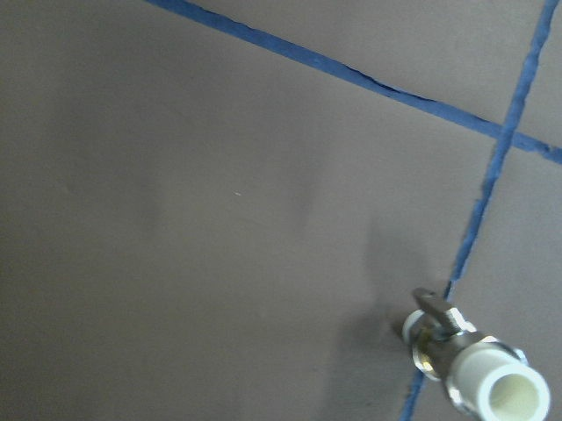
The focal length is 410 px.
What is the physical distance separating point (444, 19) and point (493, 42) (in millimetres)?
36

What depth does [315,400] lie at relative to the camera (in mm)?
276

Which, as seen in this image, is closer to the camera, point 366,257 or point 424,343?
point 424,343

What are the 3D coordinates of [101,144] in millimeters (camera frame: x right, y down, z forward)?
(-117, -45, 266)

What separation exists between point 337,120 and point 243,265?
0.377 ft

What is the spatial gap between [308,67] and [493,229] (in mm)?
165

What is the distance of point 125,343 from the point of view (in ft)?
0.887

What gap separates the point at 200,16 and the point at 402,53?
0.443 ft

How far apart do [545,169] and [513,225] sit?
4.4cm

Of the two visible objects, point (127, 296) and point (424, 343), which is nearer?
point (424, 343)

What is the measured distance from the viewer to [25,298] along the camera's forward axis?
0.878ft

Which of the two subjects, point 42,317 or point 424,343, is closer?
point 424,343

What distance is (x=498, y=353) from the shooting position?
19.3cm

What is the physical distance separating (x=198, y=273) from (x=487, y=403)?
0.178 m

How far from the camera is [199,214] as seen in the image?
270mm

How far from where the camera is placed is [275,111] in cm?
27.0

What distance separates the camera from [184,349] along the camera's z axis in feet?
0.892

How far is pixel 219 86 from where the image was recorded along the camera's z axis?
0.880ft

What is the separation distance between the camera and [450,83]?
0.895 ft

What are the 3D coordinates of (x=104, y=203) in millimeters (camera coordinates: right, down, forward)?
(-116, -6, 268)

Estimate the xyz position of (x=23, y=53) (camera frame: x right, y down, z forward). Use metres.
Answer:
(-0.168, -0.104, 0.264)
